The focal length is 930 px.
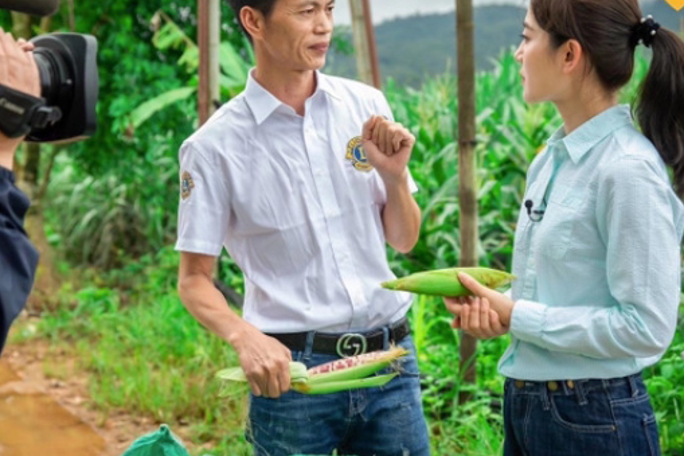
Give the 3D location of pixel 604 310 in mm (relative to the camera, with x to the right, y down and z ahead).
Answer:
(488, 152, 1754)

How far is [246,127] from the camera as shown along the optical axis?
2.20m

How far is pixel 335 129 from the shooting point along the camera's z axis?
2.25 metres

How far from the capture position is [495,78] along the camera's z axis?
6615mm

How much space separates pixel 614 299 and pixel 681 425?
1.32 meters

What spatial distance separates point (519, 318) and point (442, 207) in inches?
115

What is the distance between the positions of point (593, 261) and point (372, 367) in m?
0.53

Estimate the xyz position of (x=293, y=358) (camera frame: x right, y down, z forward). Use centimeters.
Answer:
(-11, 30, 214)

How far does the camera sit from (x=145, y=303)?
6.13 m

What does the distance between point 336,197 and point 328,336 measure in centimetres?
33

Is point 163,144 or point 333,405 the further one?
point 163,144

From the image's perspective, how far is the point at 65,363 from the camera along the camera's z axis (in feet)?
17.9

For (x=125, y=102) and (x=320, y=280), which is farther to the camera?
(x=125, y=102)

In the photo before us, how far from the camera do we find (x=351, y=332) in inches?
84.5

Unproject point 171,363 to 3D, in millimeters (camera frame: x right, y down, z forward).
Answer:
(-924, 734, 5022)

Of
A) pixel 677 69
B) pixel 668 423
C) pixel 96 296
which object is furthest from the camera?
pixel 96 296

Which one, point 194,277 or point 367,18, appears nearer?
point 194,277

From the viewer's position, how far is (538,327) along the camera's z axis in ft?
5.89

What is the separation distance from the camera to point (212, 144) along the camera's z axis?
2.17m

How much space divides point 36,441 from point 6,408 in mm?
532

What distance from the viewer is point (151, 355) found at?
5.10 meters

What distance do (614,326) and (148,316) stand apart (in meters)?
4.19

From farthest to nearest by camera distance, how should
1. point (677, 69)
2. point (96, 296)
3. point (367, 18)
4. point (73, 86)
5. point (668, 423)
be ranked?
point (96, 296) → point (367, 18) → point (668, 423) → point (677, 69) → point (73, 86)
